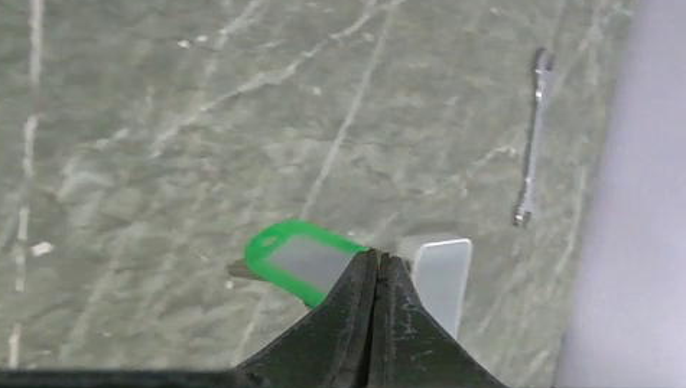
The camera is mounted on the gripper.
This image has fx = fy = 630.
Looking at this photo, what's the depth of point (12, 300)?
It's roughly 12.1 in from the lens.
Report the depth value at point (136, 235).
13.4 in.
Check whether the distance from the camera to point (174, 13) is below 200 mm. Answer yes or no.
no
